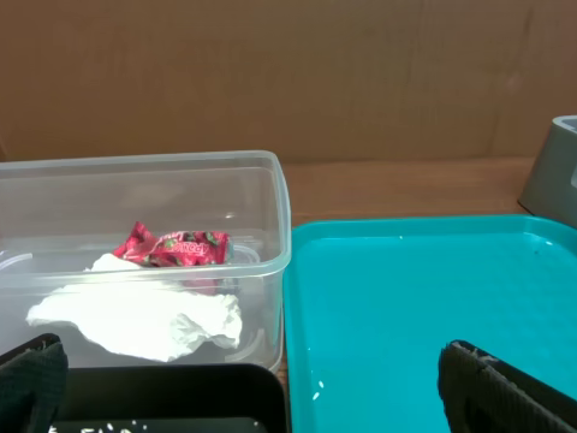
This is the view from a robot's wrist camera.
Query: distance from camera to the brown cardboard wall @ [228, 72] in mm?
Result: 544 millimetres
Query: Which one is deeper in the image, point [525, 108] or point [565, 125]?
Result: point [525, 108]
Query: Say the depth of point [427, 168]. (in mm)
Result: 601 millimetres
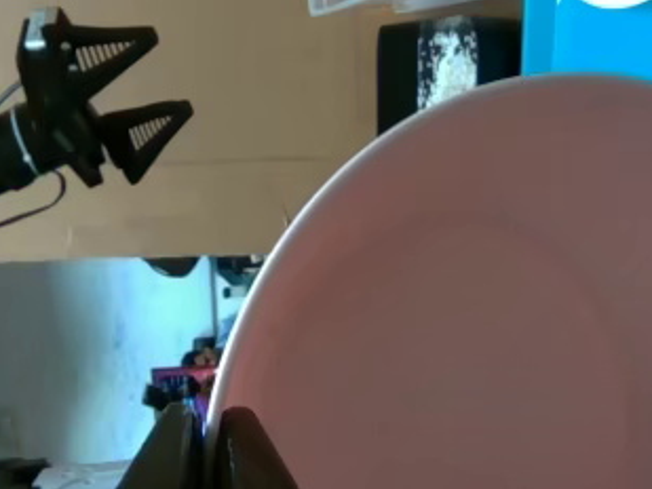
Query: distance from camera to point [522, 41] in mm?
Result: 454 millimetres
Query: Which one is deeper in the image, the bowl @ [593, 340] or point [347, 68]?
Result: point [347, 68]
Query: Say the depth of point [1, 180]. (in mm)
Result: 470 millimetres
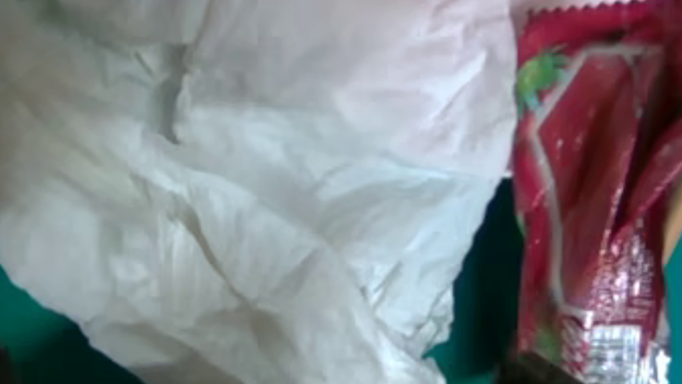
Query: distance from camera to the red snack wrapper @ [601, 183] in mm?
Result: 152 millimetres
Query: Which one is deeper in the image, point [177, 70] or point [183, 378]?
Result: point [183, 378]
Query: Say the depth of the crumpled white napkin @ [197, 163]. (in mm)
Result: 138 millimetres
